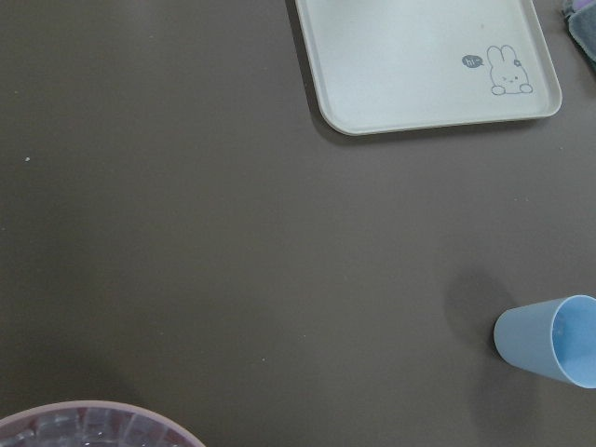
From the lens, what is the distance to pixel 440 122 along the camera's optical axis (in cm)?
46.5

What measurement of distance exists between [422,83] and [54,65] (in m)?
0.361

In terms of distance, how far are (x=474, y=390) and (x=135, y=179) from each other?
0.372 m

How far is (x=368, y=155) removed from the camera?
43.9 cm

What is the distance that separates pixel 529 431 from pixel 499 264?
16.6 cm

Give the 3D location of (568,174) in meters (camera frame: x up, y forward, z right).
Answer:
(0.060, 0.503, 0.315)

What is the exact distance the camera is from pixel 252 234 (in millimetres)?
392

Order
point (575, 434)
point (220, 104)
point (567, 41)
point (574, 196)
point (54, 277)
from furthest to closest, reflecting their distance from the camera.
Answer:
point (567, 41) → point (574, 196) → point (575, 434) → point (220, 104) → point (54, 277)

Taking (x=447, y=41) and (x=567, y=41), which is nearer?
(x=447, y=41)

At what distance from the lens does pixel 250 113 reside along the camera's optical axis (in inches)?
16.31

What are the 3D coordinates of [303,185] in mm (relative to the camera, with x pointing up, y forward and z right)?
(39, 414, 4)

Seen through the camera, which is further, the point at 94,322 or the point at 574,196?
the point at 574,196

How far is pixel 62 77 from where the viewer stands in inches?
14.77

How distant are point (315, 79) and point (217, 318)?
0.823ft

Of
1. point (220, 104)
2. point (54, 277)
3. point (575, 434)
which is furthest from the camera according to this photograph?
point (575, 434)

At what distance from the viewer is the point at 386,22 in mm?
476

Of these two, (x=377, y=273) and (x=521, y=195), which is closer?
(x=377, y=273)

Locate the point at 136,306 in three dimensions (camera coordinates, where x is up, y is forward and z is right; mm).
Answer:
(-66, 355, -133)

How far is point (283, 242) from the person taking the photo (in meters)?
0.398

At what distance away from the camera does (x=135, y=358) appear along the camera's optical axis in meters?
0.347

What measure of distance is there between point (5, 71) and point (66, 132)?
73 millimetres

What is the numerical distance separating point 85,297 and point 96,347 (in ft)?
0.134

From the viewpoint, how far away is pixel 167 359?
35.3 centimetres
